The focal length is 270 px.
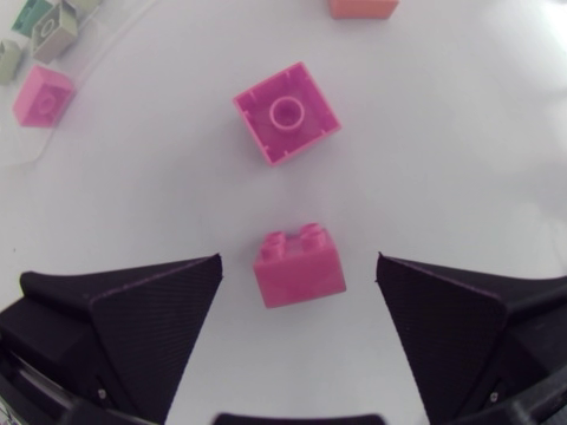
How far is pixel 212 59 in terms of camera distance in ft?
0.372

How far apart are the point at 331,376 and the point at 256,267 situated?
9.8 centimetres

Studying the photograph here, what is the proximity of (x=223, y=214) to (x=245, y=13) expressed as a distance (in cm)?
10.4

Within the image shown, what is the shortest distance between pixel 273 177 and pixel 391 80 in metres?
0.075

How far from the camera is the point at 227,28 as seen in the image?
110 millimetres

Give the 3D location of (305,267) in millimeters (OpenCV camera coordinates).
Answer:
(8, 20, 97)

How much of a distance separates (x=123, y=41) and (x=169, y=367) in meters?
0.164

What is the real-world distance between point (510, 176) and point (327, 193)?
11.4cm

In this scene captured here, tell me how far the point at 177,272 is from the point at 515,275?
193 mm

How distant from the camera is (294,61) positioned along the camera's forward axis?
0.369 ft

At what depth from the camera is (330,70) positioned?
0.112 meters

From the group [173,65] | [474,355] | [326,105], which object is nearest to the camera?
[474,355]

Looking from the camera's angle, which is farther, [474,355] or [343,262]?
[343,262]

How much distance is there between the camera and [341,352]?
5.34 inches

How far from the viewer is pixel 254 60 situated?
4.45 inches

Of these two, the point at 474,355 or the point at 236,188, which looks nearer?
the point at 474,355

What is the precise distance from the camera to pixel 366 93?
0.113 meters

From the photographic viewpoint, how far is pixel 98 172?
0.125 metres

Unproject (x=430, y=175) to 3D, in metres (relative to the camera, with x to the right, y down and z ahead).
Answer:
(0.073, -0.018, 0.118)

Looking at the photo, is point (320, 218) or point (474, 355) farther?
point (320, 218)

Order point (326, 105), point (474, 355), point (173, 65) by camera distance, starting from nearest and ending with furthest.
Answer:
point (474, 355), point (326, 105), point (173, 65)

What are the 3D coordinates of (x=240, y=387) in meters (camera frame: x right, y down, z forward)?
(-0.029, 0.113, 0.143)

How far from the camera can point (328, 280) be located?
0.097m
